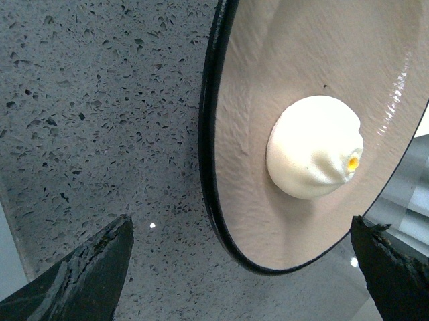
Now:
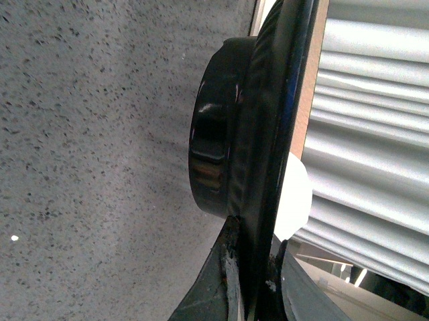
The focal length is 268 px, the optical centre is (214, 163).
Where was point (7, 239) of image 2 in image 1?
[147, 226]
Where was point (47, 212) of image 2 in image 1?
[180, 207]
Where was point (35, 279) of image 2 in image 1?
[162, 268]
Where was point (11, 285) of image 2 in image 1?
[145, 269]
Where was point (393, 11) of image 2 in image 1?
out of view
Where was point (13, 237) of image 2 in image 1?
[151, 225]
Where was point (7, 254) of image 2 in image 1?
[145, 239]
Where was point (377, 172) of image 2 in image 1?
out of view
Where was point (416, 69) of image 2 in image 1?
out of view
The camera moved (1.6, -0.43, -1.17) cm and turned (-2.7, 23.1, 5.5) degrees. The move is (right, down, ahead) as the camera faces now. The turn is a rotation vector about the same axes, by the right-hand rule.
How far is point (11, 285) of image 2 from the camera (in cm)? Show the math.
Match in image 1: (145, 269)
Lens distortion: small
Without the rotation = (145, 269) rotated by (2.7, -23.1, -5.5) degrees = (25, 288)
Disparity in x = 25 − 11 = 14 px
Pixels from centre = 25 − 214 = -189 px
Depth = (focal length × move right − pixels from centre × move ahead) / disparity = (268 × 1.6 − (-189) × (-1.17)) / 14 = (428.8 − 221.13) / 14 = 207.67 / 14 = 14.8 cm
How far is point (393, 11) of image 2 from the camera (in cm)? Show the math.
Match in image 1: out of view, so can't triangulate
Estimated depth ≈ 51.3 cm
